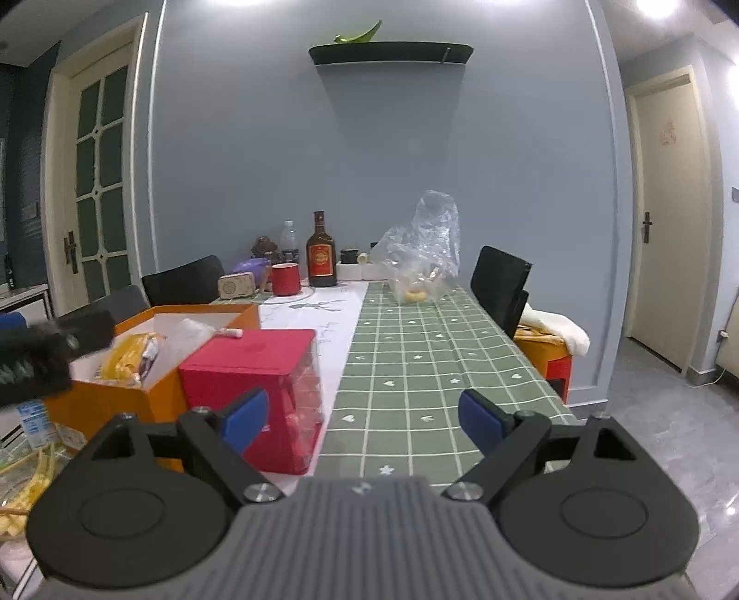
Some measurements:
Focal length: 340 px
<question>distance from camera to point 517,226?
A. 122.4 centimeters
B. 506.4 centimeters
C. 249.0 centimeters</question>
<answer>A</answer>
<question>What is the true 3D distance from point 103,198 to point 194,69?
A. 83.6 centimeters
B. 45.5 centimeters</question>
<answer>A</answer>
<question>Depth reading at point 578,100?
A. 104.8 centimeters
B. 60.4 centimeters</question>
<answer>A</answer>
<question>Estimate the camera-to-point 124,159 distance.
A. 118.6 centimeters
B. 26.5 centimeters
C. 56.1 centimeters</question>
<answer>A</answer>
